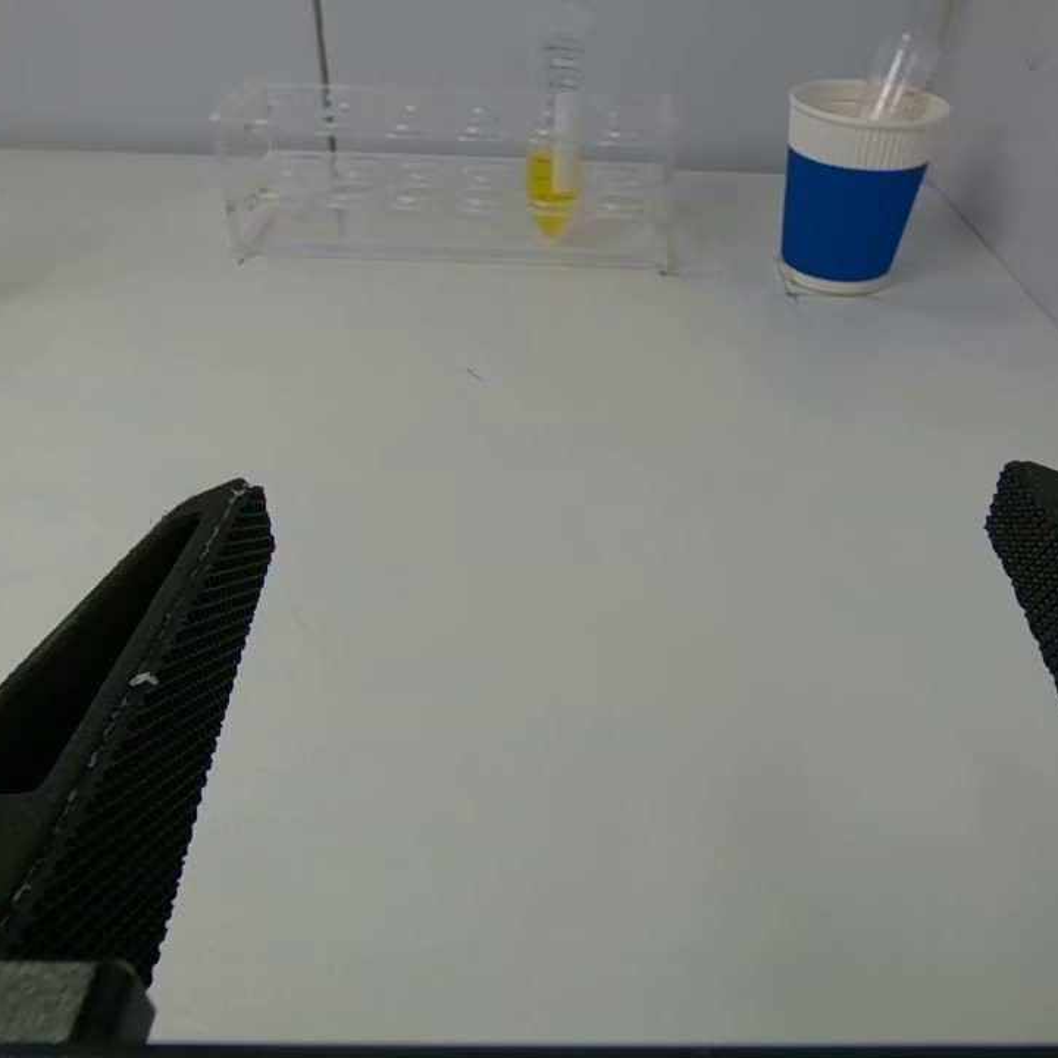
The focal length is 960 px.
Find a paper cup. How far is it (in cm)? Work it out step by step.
Position in the image: (860, 159)
Edge pixels: (855, 293), (868, 119)
Size in pixels = sqrt((868 - 855)^2 + (293 - 119)^2) = 174 px
Real size ≈ 8.8 cm
Distance from the camera = focal length * real size / size in pixels = 960 * 8.8 / 174 = 48.6 cm
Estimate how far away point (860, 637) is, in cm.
30.8
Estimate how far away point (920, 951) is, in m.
0.226
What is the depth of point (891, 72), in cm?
62.2
